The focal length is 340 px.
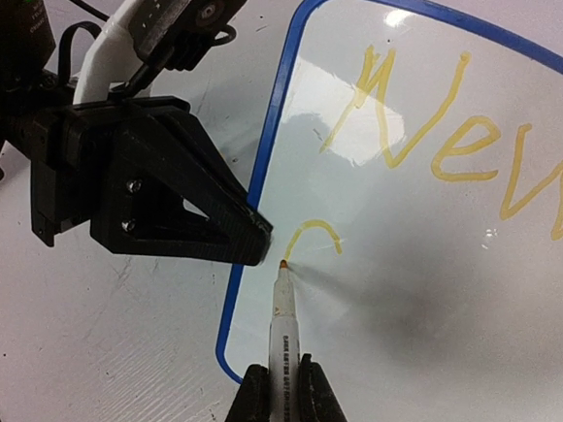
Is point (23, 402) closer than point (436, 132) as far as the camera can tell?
No

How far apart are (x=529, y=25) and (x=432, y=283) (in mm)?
453

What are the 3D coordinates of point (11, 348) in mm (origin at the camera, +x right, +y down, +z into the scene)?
(-248, 126, 219)

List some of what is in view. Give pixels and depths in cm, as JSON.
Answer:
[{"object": "blue-framed whiteboard", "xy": [415, 268], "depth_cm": 11.9}]

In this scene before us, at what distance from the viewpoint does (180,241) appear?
14.0cm

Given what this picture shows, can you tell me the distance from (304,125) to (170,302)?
0.611ft

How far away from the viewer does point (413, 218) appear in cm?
11.3

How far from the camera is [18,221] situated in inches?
11.46

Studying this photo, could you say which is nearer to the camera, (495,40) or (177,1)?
(495,40)

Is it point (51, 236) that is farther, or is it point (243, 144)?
point (243, 144)

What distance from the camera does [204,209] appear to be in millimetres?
135

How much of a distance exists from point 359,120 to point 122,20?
105mm

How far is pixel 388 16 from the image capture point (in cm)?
9.4

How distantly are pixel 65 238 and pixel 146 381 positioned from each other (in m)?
0.161

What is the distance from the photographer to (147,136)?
12.6cm

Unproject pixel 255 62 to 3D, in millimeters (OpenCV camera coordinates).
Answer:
(-33, -192, 404)

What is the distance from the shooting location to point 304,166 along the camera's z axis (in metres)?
0.126

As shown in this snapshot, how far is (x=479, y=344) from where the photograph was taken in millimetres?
116
